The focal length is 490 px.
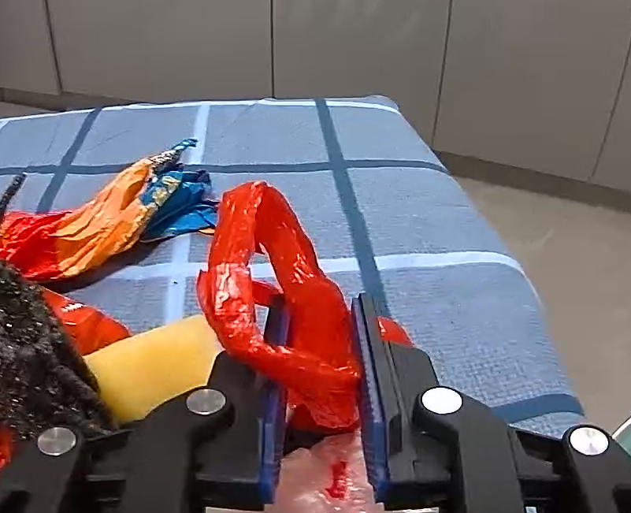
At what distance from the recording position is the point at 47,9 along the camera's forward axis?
1255 millimetres

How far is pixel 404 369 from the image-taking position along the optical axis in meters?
0.090

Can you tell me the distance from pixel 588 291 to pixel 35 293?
1.047m

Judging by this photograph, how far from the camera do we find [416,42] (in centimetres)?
101.2

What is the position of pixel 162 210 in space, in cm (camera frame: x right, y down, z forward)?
(-9.1, -2.6, 27.9)

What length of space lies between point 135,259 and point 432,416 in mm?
236

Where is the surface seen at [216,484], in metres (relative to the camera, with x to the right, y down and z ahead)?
(-0.015, 0.035, 0.067)

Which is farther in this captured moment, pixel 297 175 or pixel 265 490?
pixel 297 175

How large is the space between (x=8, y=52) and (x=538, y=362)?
189.6 cm

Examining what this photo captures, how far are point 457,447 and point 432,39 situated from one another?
108.4 centimetres

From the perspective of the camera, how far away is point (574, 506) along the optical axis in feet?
0.189

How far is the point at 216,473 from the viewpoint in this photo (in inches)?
2.67

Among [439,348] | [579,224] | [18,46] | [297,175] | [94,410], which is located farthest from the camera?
[18,46]

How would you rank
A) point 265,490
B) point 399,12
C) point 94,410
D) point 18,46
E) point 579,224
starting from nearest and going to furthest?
point 265,490, point 94,410, point 399,12, point 579,224, point 18,46

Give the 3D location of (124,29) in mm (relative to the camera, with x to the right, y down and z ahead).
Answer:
(-558, -641, 1222)

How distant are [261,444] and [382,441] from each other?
1.9 centimetres

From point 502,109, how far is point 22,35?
156.0 cm

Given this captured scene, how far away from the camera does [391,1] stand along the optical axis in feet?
3.171

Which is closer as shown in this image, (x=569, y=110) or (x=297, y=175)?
(x=297, y=175)

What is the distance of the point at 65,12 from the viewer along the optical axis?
1241 millimetres

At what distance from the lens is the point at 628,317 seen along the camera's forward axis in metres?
0.869

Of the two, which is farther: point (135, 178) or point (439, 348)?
point (135, 178)

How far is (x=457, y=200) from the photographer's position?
12.88 inches
